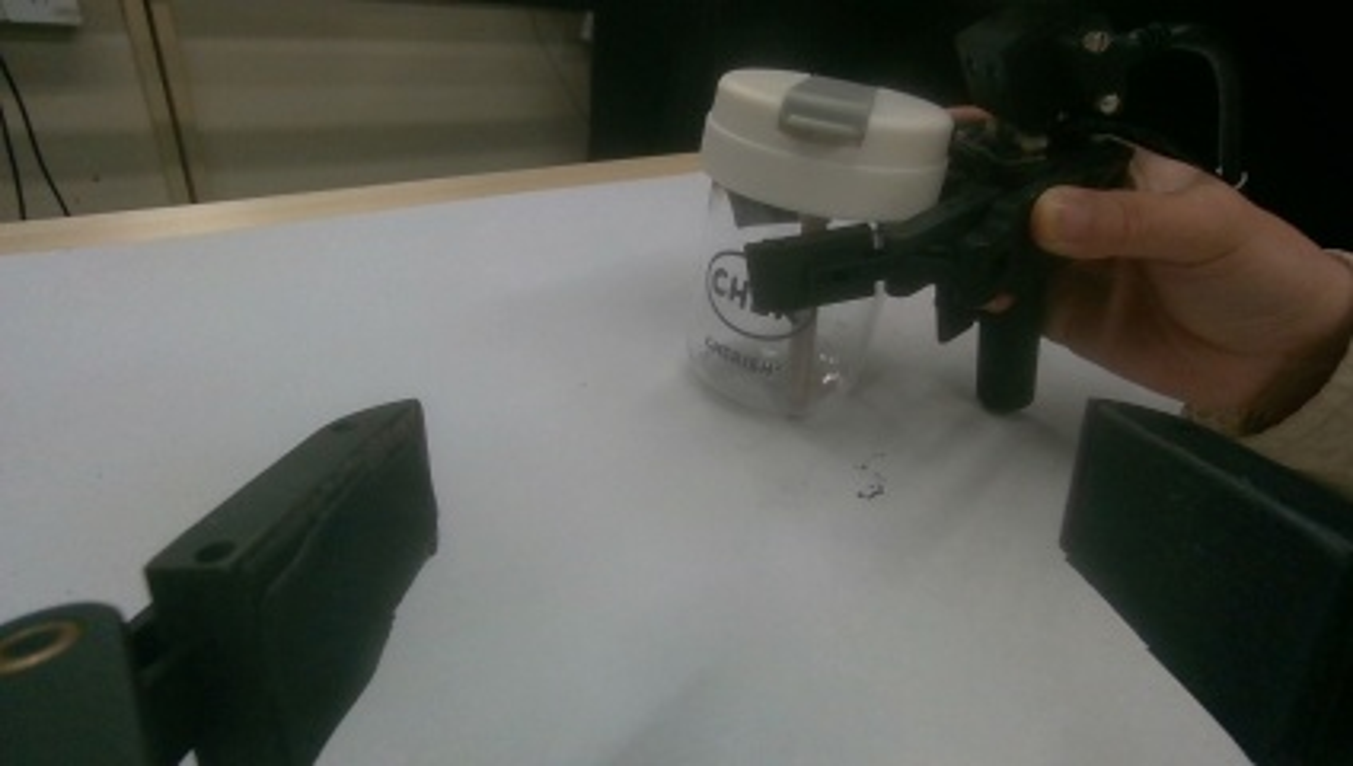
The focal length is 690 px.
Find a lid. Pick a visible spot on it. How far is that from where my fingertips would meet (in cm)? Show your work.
Where the fingertips would meet: pixel (739, 423), depth ≈ 11.2 cm
Lid: pixel (828, 148), depth ≈ 21.1 cm
Forward = object depth - fingertip depth = 21.1 - 11.2 = 9.9 cm
Right of the fingertips ≈ 3.7 cm
Down from the fingertips ≈ -7.8 cm
Distance = √(forward² + right² + down²) = √(9.9² + 3.7² + (-7.8)²) = 13.1 cm
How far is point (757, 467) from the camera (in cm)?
24.1
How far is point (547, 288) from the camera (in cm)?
33.6
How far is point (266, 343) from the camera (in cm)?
26.5
